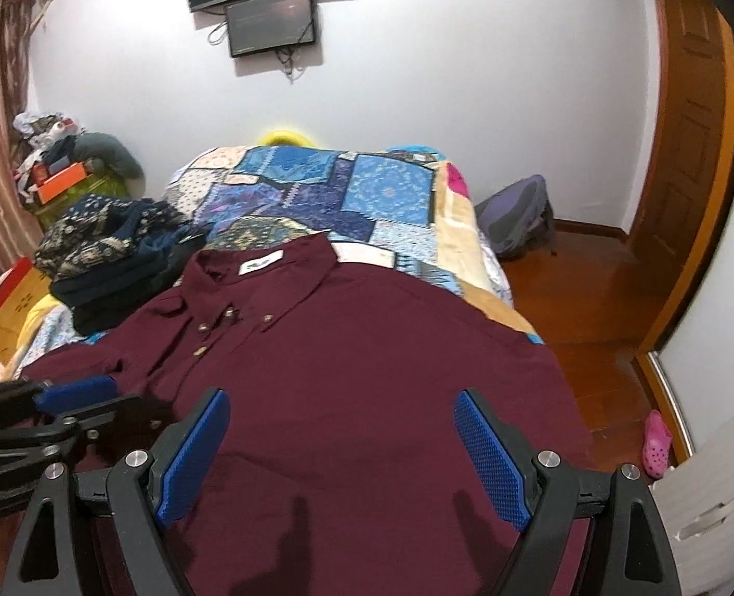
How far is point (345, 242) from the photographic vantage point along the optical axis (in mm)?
404

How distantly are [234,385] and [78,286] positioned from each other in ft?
1.259

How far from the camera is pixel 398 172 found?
2.394ft

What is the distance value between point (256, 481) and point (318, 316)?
0.568ft

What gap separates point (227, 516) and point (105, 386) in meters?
0.115

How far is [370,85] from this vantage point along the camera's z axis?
1202 mm

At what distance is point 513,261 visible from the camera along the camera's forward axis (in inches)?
54.20

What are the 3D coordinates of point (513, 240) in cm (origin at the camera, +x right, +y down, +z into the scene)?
(65.8, -25.7, 131.5)

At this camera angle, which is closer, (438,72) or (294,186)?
(294,186)

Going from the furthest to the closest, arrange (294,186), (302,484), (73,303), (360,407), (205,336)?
(294,186) → (73,303) → (205,336) → (360,407) → (302,484)

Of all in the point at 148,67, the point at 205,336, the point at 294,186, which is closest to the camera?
the point at 205,336

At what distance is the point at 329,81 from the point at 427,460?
1.476m

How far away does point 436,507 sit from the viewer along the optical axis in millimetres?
148

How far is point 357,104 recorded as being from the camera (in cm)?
126.0

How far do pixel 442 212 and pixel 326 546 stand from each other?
69.4cm

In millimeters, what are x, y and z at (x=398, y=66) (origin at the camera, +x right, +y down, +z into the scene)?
(161, -1015, 1138)

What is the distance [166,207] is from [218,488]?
531 millimetres

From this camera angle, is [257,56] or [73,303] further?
[257,56]

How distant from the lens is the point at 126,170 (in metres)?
1.281

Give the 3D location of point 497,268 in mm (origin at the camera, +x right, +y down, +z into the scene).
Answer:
(303, -68, 700)

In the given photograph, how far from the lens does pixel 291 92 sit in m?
1.208

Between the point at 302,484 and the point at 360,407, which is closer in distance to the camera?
the point at 302,484

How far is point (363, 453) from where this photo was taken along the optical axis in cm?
17.3
